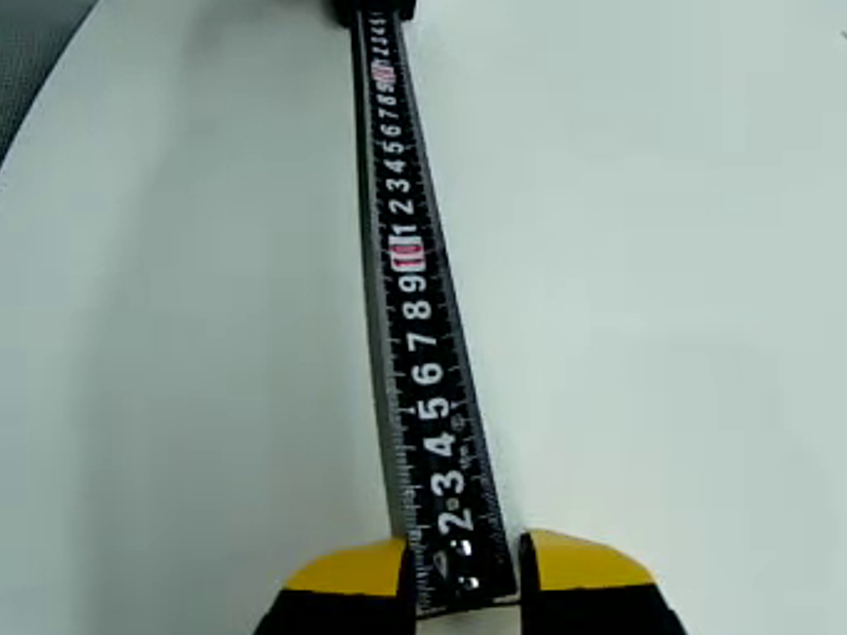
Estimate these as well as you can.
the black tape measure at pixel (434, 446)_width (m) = 0.025
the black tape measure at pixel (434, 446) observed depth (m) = 0.127
